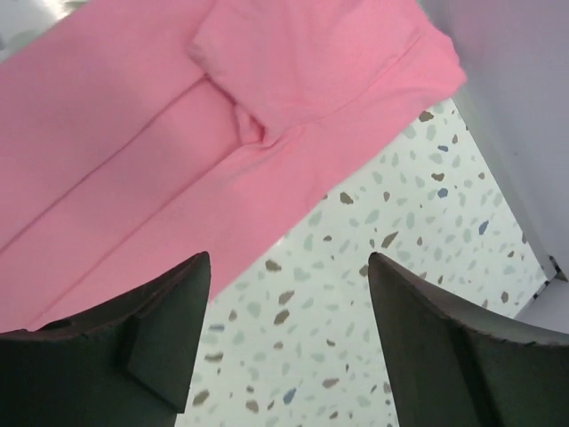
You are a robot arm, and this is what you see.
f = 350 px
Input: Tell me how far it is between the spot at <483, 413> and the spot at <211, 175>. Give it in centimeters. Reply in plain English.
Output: The 3D distance between the spot at <483, 413> and the spot at <211, 175> comes to 29.3 centimeters.
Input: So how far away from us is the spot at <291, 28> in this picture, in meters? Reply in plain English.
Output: The z-distance from the camera to the spot at <291, 28> is 0.322 meters.
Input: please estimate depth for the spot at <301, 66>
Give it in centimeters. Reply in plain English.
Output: The spot at <301, 66> has a depth from the camera of 33.3 centimeters.
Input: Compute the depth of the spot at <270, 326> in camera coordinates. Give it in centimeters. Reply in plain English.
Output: The spot at <270, 326> lies at roughly 38.2 centimeters from the camera.
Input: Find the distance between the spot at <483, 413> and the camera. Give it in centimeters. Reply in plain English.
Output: In camera coordinates, the spot at <483, 413> has a depth of 6.6 centimeters.
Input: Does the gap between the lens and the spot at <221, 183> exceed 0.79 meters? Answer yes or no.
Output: no
